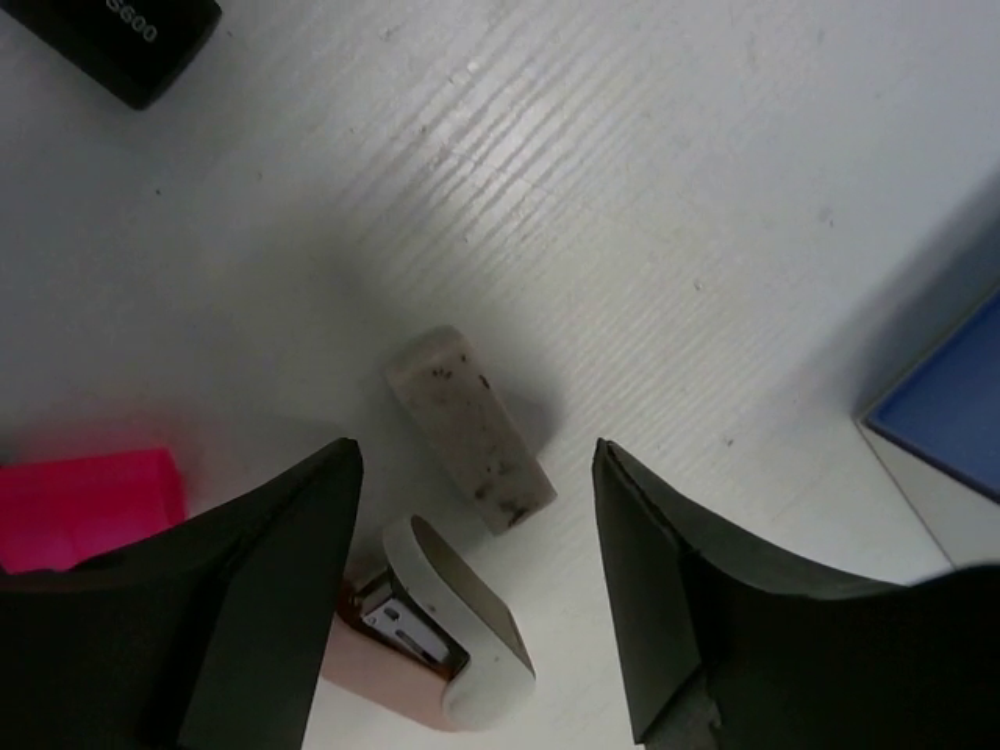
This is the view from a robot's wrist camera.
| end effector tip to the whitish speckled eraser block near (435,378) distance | 22 millimetres |
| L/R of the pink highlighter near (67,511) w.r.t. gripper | left |
